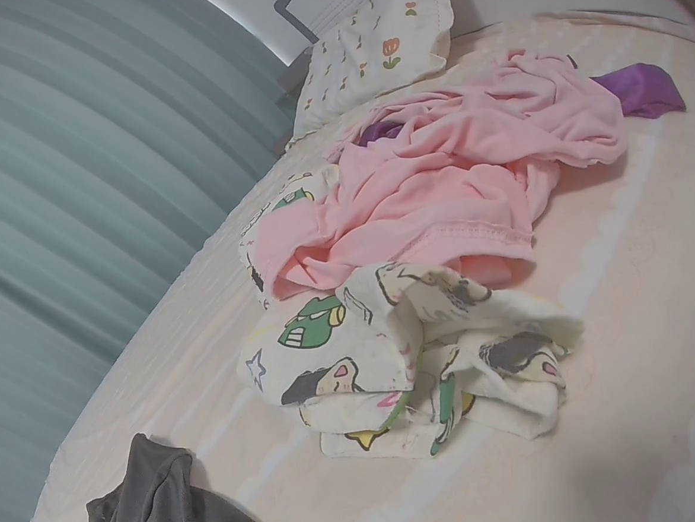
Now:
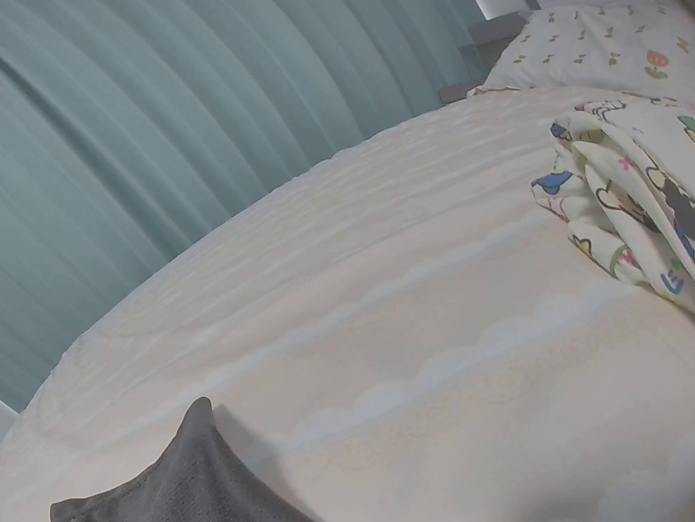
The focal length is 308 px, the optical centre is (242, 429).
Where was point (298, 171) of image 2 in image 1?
[188, 259]
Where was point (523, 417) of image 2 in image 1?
[219, 395]
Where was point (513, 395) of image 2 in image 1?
[218, 389]
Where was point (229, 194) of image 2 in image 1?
[141, 296]
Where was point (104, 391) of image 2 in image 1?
[94, 466]
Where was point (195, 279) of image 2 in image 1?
[130, 378]
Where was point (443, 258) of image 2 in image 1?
[217, 336]
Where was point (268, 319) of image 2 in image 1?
[161, 393]
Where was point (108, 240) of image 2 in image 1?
[59, 361]
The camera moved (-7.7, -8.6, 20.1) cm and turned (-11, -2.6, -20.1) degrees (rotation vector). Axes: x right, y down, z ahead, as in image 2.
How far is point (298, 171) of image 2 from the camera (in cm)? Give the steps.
Match in image 1: (188, 259)
Lens distortion: too large to triangulate
Depth ≈ 91.8 cm
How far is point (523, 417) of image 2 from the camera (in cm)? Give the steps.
Match in image 1: (219, 395)
Lens distortion: too large to triangulate
Depth ≈ 7.7 cm
